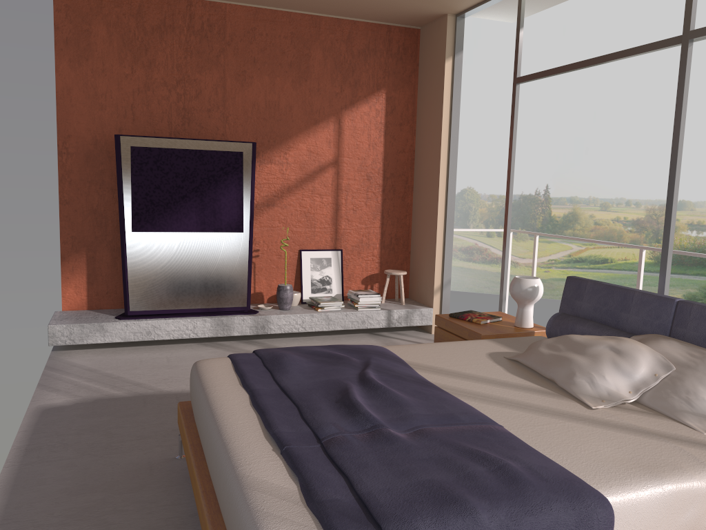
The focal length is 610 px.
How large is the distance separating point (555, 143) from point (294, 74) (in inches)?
688

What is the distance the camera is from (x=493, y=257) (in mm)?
22689

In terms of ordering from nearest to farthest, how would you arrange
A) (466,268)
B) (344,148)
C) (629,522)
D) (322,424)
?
1. (629,522)
2. (322,424)
3. (344,148)
4. (466,268)

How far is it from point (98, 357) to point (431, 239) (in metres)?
3.31

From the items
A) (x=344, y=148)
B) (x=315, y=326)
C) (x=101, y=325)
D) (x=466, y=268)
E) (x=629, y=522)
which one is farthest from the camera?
(x=466, y=268)

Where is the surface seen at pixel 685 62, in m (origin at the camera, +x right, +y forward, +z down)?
(1.92, 3.53, -1.17)

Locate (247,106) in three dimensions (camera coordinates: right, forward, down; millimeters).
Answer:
(-1017, 5912, -1530)

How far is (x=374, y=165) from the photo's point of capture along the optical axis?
645cm

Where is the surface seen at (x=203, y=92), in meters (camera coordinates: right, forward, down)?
(-1.41, 5.75, -1.62)

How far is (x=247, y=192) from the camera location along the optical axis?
18.4ft

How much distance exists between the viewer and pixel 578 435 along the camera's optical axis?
2320 mm

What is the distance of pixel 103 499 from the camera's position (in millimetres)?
2836

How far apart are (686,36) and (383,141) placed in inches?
131

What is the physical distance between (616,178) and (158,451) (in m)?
20.8

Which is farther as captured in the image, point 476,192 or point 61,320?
point 476,192

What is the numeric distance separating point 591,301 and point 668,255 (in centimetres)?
54

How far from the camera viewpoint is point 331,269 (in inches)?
251

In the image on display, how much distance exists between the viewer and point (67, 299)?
5576 millimetres

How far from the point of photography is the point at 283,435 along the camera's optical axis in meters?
2.17

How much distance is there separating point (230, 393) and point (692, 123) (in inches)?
851

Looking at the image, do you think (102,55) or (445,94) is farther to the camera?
(445,94)

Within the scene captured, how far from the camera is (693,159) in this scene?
20.2 metres

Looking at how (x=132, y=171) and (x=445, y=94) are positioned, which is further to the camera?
(x=445, y=94)
